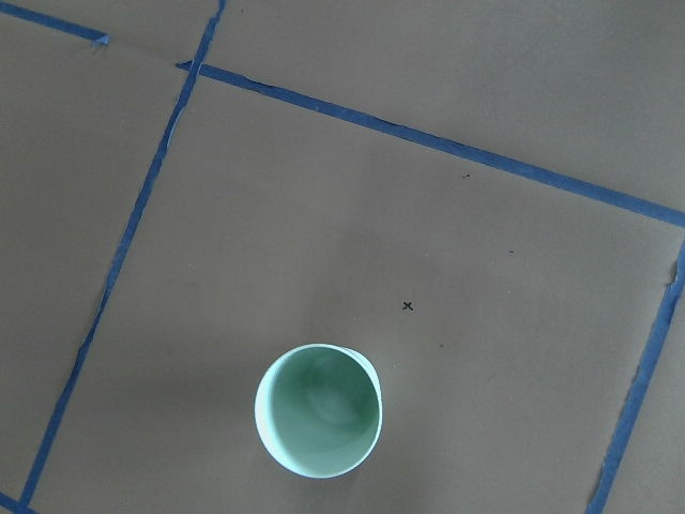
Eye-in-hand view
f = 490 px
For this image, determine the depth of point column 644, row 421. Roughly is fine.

~333 mm

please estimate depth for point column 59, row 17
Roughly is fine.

~441 mm

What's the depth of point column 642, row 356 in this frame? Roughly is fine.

~337 mm

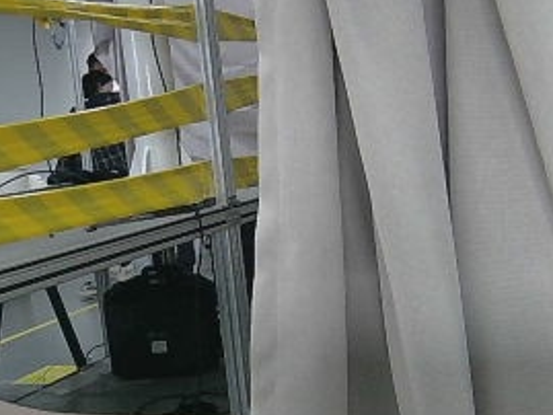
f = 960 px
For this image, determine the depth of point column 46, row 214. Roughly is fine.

~1687 mm

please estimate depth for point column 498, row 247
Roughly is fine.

~921 mm

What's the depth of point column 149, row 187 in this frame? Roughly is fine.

~2027 mm

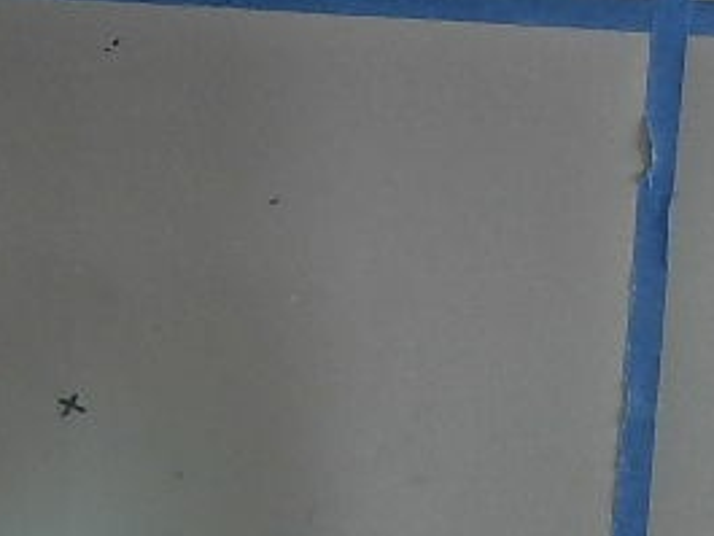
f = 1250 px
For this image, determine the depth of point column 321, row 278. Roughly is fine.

~361 mm

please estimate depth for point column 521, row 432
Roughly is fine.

~365 mm

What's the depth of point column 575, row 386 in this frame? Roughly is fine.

~362 mm

